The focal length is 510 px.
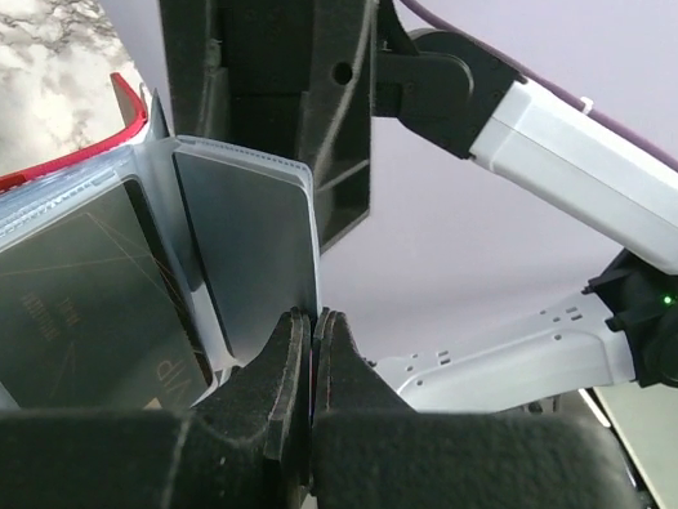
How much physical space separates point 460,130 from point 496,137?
0.073 ft

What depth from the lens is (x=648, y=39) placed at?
0.534m

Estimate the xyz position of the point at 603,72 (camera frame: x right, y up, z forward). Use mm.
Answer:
(294, 201, 556)

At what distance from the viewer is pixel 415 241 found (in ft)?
2.252

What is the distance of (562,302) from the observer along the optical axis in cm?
40.0

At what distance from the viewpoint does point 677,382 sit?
351 millimetres

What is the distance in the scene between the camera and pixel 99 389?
0.448 ft

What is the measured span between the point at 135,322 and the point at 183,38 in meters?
0.112

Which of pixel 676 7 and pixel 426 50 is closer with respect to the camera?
pixel 426 50

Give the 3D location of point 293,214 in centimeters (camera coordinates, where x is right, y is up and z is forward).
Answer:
(-1.2, 1.1, 13.5)

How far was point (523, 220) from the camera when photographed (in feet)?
2.184

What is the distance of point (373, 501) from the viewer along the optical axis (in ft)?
0.100

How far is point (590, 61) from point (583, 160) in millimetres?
318

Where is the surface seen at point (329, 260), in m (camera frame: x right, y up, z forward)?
(-0.013, -0.009, 0.702)

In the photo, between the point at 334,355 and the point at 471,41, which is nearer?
the point at 334,355

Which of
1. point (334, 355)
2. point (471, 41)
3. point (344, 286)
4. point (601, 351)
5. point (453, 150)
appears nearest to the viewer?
point (334, 355)

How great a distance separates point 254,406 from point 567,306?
0.369 metres

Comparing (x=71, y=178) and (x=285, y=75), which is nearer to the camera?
(x=71, y=178)

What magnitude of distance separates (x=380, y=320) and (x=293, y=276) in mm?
629

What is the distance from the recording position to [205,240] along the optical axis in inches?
6.11

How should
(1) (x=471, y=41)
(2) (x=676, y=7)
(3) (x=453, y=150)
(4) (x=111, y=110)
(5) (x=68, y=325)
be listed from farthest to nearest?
1. (2) (x=676, y=7)
2. (4) (x=111, y=110)
3. (3) (x=453, y=150)
4. (1) (x=471, y=41)
5. (5) (x=68, y=325)

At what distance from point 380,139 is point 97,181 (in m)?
0.501

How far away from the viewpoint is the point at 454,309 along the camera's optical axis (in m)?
0.748
